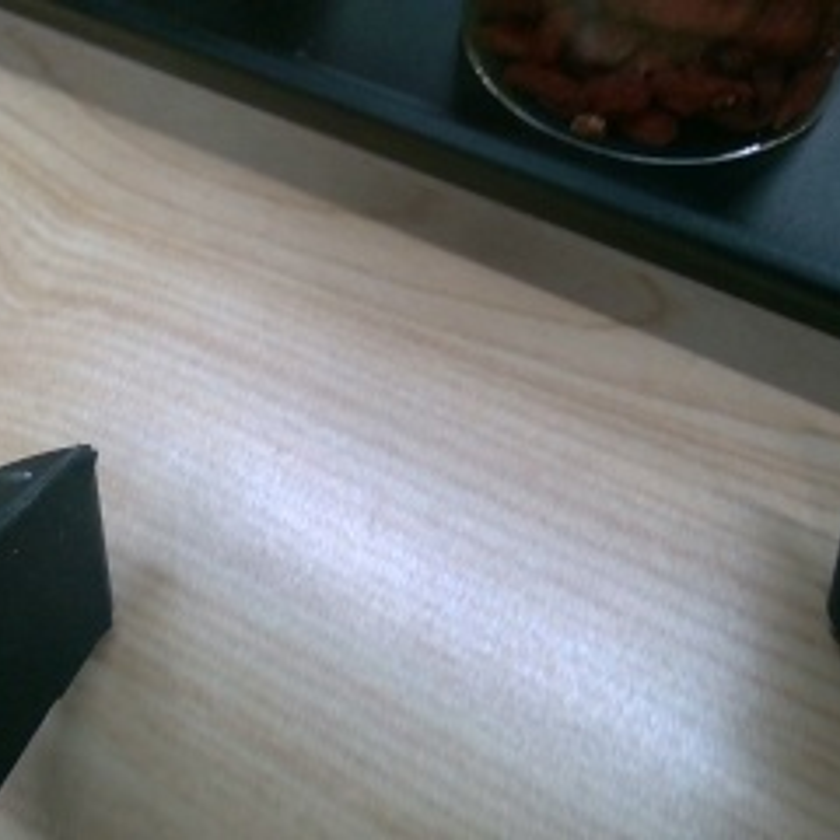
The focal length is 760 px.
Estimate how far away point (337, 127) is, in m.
0.134
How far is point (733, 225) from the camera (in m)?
0.103
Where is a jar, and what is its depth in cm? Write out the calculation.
Position in the image: (656, 78)
Endpoints: (484, 82), (827, 82)
Size in pixels = 827 - 484 = 343 px
True size ≈ 5.1 cm
Distance = focal length * true size / size in pixels = 760 * 5.1 / 343 = 11.3 cm
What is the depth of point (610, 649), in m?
0.094
